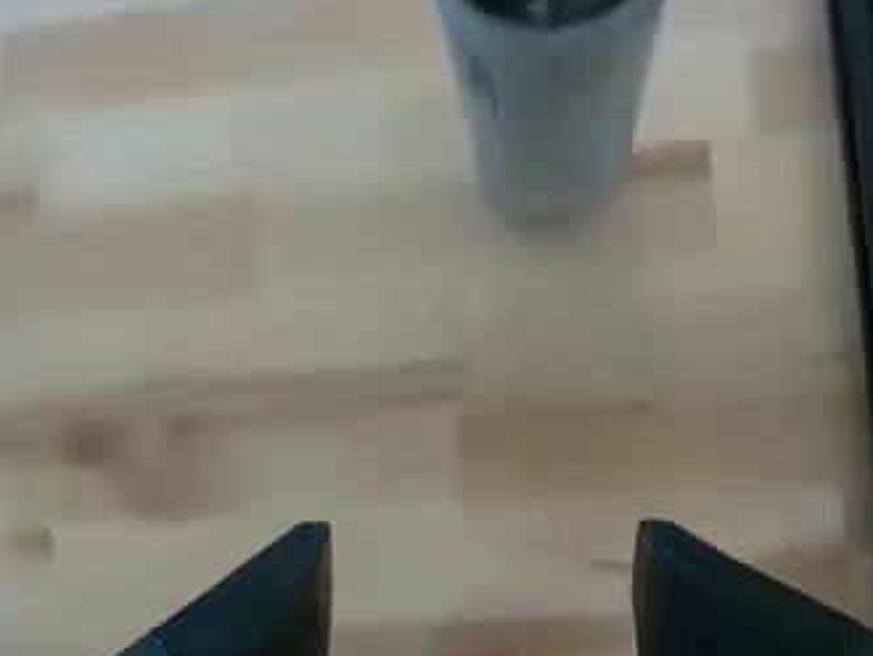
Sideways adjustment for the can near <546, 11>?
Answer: 0.016 metres right.
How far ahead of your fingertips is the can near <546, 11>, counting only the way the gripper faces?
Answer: ~0.109 metres.
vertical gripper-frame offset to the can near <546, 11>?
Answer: 0.074 metres up.
